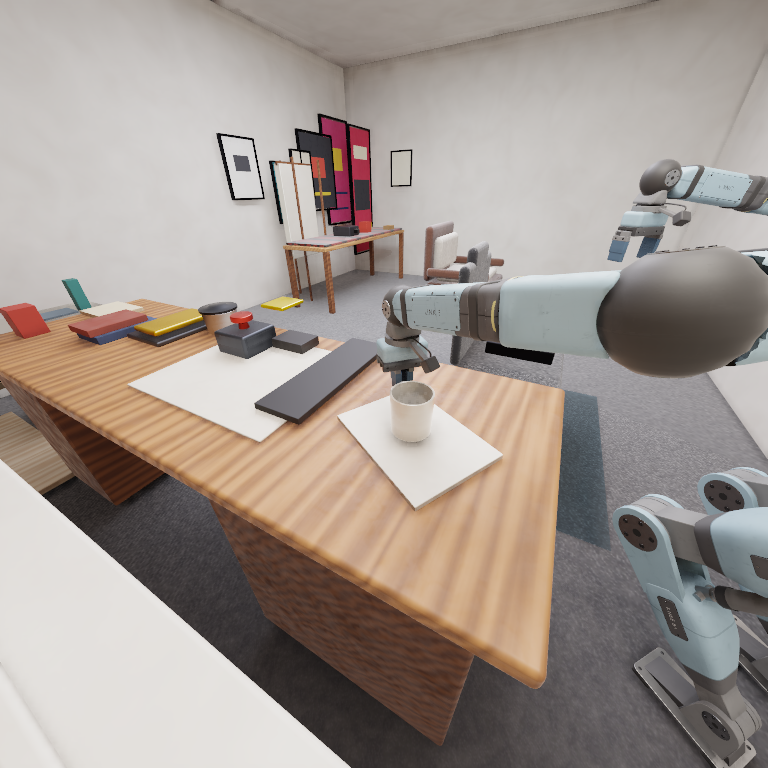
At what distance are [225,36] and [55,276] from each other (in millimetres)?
2749

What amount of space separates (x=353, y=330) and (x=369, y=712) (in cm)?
278.6

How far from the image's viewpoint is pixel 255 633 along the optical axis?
1007mm

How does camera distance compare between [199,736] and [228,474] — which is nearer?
[199,736]

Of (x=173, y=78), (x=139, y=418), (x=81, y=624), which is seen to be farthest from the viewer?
(x=173, y=78)

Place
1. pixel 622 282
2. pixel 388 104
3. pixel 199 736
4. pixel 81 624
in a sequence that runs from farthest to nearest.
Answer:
pixel 388 104, pixel 81 624, pixel 199 736, pixel 622 282

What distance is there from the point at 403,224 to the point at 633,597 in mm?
5129

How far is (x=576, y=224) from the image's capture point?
12.944 feet

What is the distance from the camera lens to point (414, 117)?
421.5cm

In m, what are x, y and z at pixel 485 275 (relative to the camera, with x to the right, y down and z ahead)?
(0.535, -0.572, 1.628)

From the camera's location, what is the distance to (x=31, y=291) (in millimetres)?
2226

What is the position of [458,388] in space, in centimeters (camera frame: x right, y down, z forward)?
(20.2, 1.2, 83.7)

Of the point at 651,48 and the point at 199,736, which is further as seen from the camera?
the point at 651,48

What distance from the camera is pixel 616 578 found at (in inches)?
44.51

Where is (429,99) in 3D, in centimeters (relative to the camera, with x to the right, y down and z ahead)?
(59.6, -372.5, 404.5)

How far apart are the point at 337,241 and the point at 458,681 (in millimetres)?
3716

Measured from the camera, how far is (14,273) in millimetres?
2136

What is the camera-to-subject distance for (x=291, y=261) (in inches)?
141.46

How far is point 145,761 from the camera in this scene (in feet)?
0.867

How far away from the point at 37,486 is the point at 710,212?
18.107 ft

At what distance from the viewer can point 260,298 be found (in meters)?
4.009

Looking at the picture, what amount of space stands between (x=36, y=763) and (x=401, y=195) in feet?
18.280

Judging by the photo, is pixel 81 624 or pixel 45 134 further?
pixel 45 134
